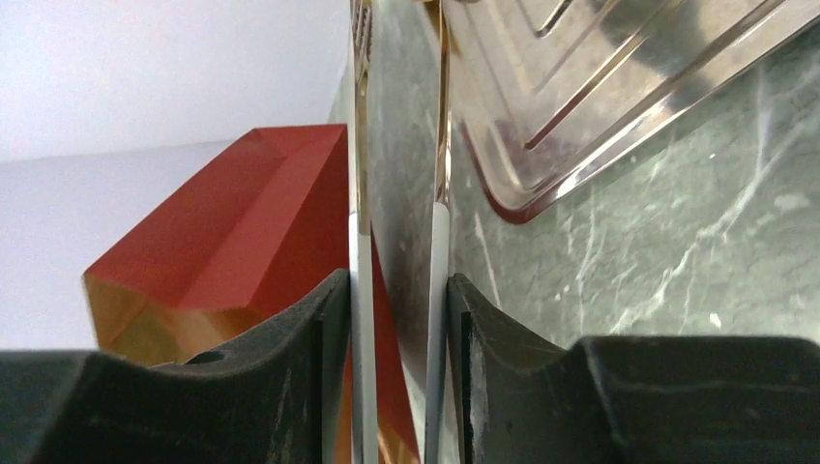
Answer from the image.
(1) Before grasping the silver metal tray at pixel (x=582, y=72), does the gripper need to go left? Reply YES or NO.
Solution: NO
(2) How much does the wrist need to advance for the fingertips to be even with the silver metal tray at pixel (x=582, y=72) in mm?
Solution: 111 mm
